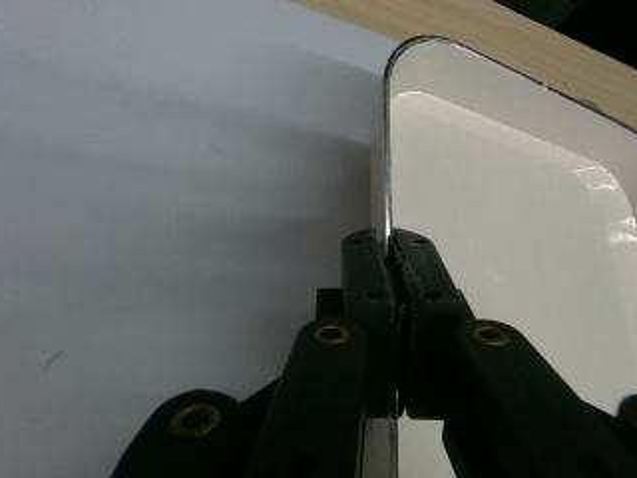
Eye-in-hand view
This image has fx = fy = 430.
**Question:** I'm trying to figure out if the surface at (385, 162) or the surface at (208, 204) is closer to the camera. Which?
A) the surface at (208, 204)
B) the surface at (385, 162)
**Answer:** B

**Question:** What's the range from the camera to the surface at (84, 26)?
A) 2.7 inches
B) 0.6 inches
C) 5.6 inches
D) 1.3 inches
**Answer:** C

**Question:** Compare the depth of the surface at (311, 359) and the surface at (120, 118). Which is farther?
A) the surface at (311, 359)
B) the surface at (120, 118)
**Answer:** B

**Question:** What is the depth value of the surface at (54, 323)?
A) 4.3 inches
B) 2.0 inches
**Answer:** A

**Question:** Find the distance between the surface at (582, 154) and the camera.
A) 2.4 inches
B) 12.6 inches
C) 7.3 inches
D) 4.2 inches
**Answer:** C

**Question:** Using depth, how far is the surface at (120, 118) from the surface at (208, 204)?
A) 0.7 inches
B) 1.5 inches
C) 0.3 inches
D) 3.1 inches
**Answer:** B

